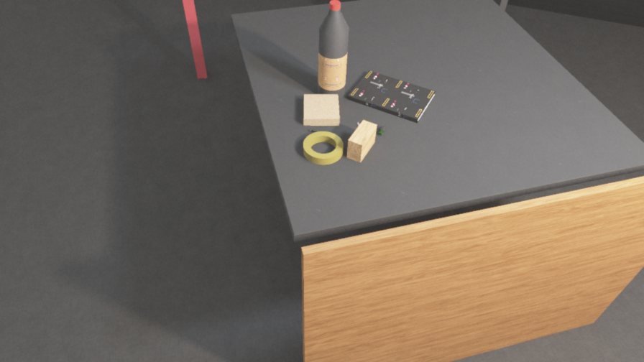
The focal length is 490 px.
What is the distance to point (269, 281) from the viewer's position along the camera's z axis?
1.944 meters

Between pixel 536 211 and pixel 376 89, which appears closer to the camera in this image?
pixel 536 211

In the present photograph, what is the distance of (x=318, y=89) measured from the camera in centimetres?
160.5

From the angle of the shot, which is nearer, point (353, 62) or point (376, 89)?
point (376, 89)

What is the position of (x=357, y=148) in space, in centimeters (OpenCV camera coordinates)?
(9.8, -9.0, 136.0)

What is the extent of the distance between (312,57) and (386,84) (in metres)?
0.306

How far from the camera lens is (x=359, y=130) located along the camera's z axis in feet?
4.548

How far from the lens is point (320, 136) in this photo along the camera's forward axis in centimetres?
143.4

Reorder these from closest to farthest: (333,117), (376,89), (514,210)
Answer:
(514,210)
(333,117)
(376,89)

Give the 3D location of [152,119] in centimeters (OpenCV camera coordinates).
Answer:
(-90.2, -32.6, 260.8)

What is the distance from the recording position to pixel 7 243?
2.043m

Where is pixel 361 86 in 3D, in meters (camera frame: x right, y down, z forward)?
(0.129, -0.311, 1.616)

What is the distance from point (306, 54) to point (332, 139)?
0.483 meters

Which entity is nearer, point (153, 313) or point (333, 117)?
point (333, 117)

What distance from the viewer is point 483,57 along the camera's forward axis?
5.844ft

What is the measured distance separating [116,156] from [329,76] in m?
1.378

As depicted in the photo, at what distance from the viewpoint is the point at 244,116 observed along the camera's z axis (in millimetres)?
2640

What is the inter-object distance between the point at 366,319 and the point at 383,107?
64.9 cm

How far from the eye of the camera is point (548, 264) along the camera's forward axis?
137.4 cm

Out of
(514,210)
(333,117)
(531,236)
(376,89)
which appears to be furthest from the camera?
(376,89)

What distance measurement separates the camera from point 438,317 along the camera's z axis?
4.699 feet

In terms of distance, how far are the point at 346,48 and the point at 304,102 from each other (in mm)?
207

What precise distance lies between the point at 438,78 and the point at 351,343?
0.918 m
